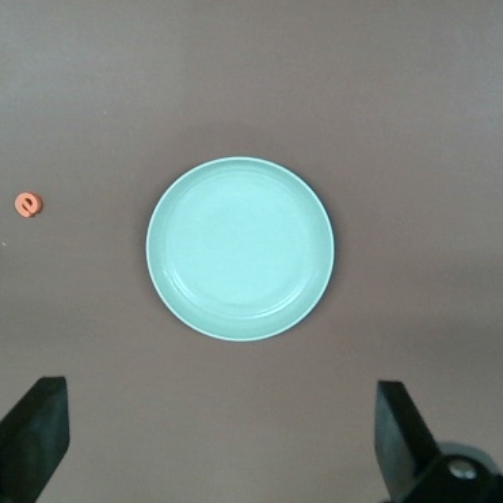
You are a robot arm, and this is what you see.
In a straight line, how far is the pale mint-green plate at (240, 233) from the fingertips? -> 40.7 centimetres
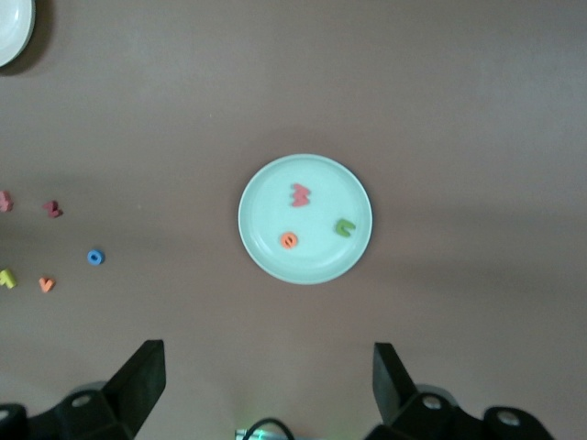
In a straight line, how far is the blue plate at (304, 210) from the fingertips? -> 38.5 centimetres
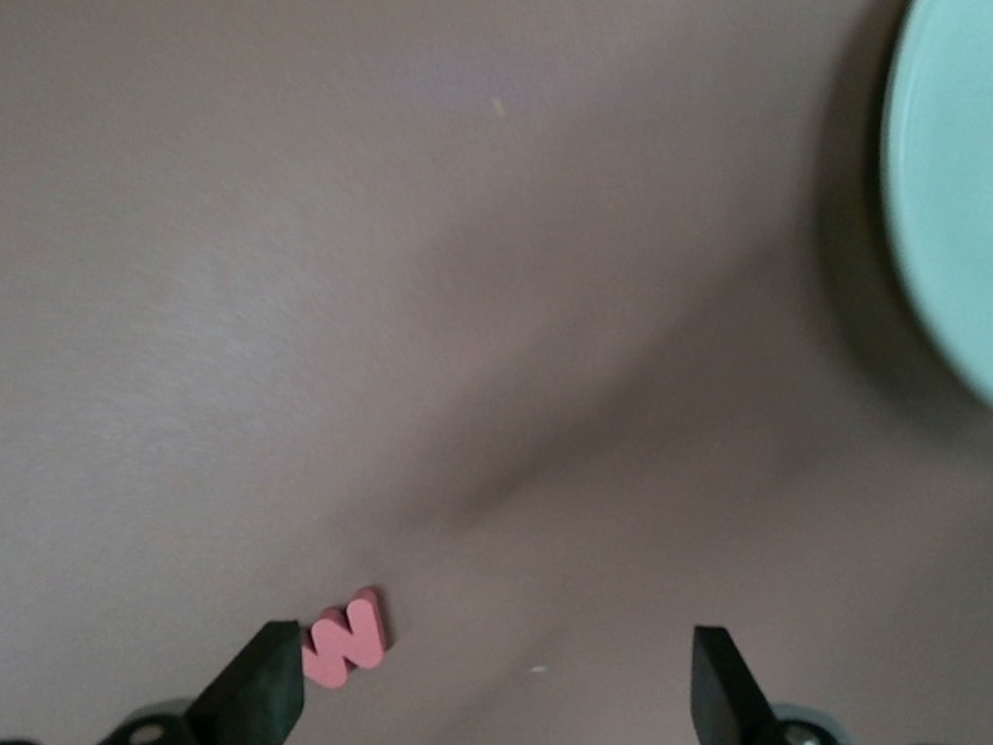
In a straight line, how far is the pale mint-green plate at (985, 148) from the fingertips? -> 21.0 centimetres
